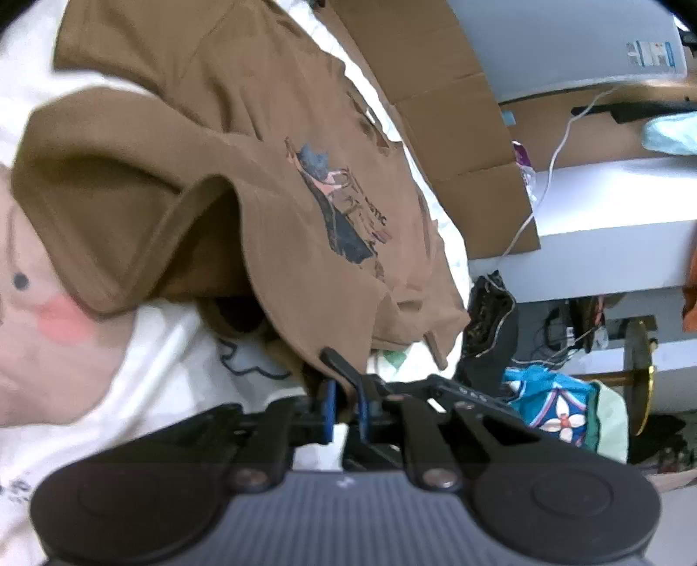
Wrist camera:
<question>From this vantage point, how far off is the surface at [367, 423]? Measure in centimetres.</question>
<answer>approx. 10 centimetres</answer>
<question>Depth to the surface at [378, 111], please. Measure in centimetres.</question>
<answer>approx. 50 centimetres</answer>
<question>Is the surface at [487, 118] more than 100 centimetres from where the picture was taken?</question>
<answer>no</answer>
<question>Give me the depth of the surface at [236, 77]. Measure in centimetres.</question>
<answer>approx. 25 centimetres</answer>
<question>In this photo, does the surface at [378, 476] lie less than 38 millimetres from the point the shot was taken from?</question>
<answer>no</answer>
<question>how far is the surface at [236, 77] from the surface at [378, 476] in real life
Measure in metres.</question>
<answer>approx. 0.34 metres</answer>
